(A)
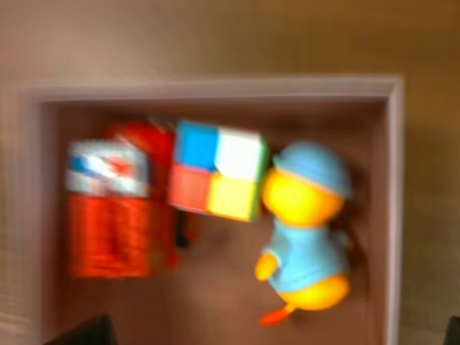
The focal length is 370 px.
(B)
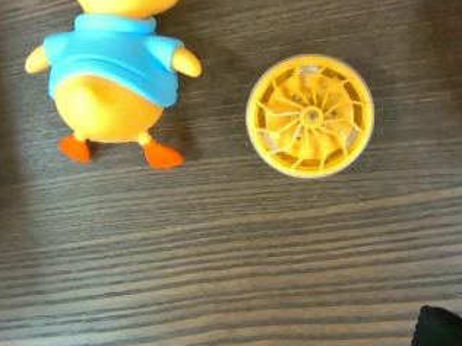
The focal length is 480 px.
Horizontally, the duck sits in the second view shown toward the left.
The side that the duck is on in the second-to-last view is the right.
